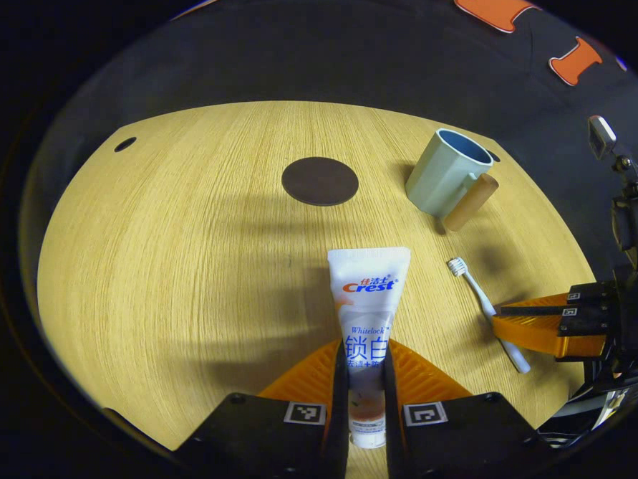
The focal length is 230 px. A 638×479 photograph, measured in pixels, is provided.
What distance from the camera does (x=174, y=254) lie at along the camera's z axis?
18.0cm

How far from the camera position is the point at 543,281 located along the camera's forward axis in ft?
0.637

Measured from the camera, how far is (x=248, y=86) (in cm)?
34.2

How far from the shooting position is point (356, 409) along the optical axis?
0.096 metres

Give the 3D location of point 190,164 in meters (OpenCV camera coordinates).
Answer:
(-0.171, -0.107, 0.249)

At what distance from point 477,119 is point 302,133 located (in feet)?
1.430

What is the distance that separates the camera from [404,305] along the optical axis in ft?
0.565

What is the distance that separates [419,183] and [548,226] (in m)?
0.320

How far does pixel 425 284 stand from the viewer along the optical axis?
7.26 inches

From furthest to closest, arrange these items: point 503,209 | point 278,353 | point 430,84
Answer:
point 430,84 > point 503,209 > point 278,353

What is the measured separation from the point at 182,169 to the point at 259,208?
13.8 centimetres

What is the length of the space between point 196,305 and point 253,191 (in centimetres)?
13.8

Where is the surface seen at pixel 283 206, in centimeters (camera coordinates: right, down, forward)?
(-3.5, -3.6, 22.1)

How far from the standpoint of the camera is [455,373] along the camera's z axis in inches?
5.35

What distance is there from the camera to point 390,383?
0.086m

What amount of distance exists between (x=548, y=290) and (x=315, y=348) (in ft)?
1.039

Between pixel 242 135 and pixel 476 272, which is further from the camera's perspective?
pixel 242 135

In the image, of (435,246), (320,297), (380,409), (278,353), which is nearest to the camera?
(380,409)

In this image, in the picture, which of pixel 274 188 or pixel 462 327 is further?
pixel 274 188

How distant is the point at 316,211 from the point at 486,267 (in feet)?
0.647

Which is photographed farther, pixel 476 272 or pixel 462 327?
pixel 476 272

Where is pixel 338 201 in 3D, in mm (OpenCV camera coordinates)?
(19, -44, 230)

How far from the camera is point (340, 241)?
0.204 m
